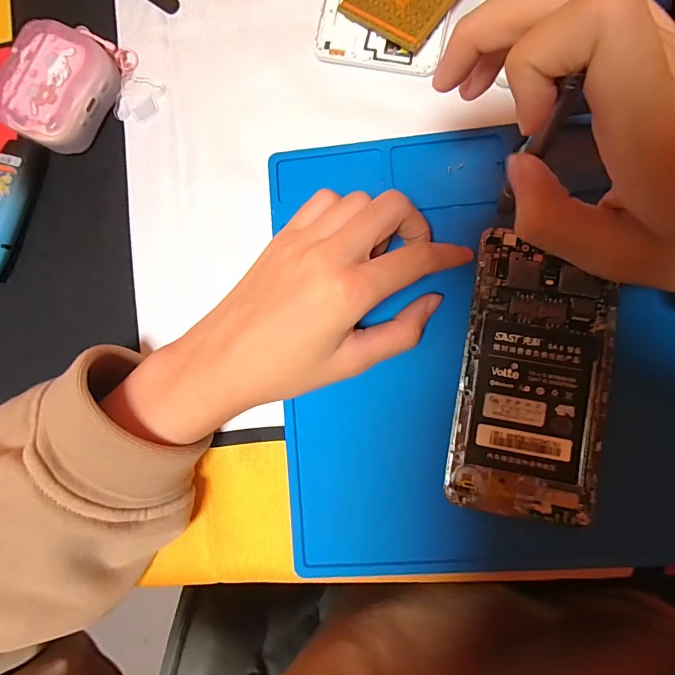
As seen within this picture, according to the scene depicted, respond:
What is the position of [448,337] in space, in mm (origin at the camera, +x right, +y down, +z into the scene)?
(58, -1, 213)

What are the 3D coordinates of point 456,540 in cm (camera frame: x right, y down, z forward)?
(6.2, 10.3, 21.5)

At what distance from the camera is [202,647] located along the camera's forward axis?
1.287 feet

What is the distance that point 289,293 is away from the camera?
0.18 metres

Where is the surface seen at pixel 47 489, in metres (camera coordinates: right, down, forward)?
(-0.117, 0.061, 0.173)

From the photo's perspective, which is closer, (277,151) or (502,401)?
(502,401)

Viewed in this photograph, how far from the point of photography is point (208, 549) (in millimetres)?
228

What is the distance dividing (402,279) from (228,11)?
7.98 inches

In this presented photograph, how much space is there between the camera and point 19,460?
0.17 m

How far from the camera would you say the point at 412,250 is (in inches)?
7.03

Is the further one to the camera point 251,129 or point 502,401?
point 251,129

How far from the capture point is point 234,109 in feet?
0.76

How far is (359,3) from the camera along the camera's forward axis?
0.22 m

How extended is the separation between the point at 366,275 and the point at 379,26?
0.511ft

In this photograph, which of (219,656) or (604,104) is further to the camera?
(219,656)

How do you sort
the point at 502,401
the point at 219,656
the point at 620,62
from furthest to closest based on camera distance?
the point at 219,656, the point at 502,401, the point at 620,62

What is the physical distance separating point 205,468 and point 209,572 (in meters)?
0.05

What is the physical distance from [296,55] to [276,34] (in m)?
0.02

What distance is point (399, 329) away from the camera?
199mm

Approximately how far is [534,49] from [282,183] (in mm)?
152

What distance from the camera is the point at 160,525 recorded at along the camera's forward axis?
0.20 m

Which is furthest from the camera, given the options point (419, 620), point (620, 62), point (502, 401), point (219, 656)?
point (219, 656)

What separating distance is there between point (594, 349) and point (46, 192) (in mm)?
320
